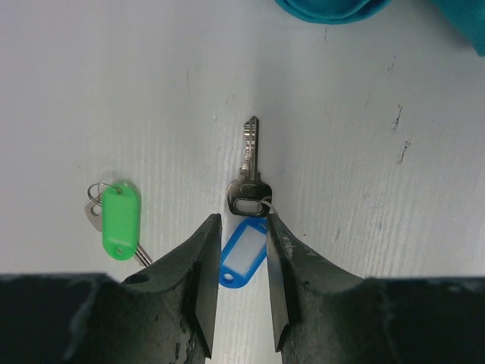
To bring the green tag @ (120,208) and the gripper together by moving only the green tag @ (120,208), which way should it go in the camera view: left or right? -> right
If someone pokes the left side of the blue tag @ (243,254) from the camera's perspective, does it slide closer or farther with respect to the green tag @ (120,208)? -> farther
